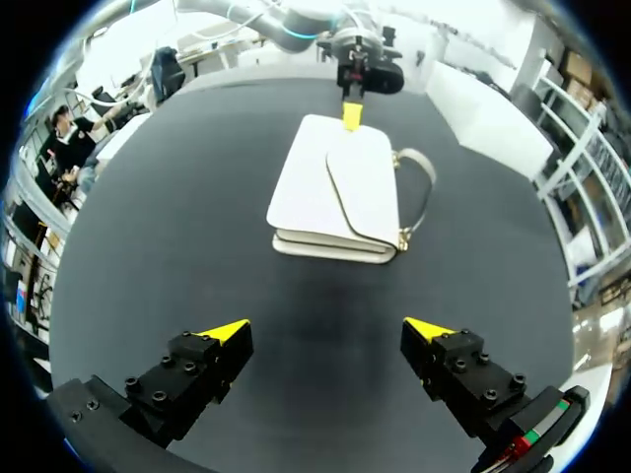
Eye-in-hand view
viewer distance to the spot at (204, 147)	32.3 centimeters.
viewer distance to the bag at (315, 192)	20.4 centimeters.
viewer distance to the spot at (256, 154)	31.2 centimeters.
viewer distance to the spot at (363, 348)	19.3 centimeters.
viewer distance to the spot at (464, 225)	27.5 centimeters.
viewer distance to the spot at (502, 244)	26.5 centimeters.
